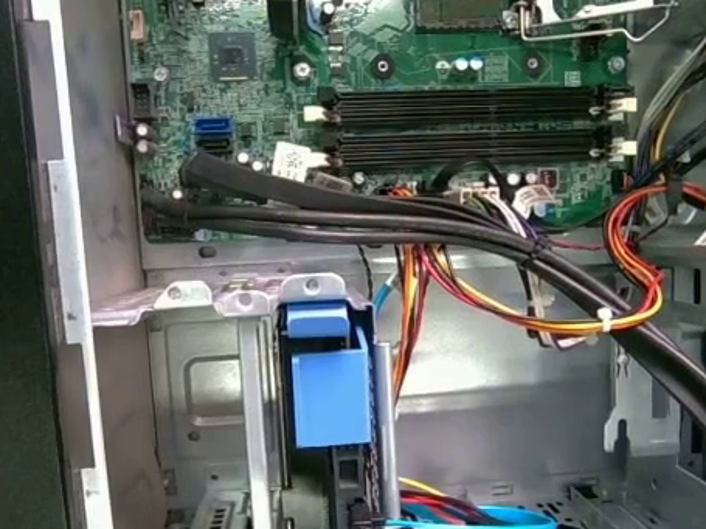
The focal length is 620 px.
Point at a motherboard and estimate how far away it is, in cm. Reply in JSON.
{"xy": [362, 51], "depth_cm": 29.5}
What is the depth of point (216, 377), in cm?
32.1
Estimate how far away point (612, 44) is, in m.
0.304
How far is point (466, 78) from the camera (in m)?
0.300
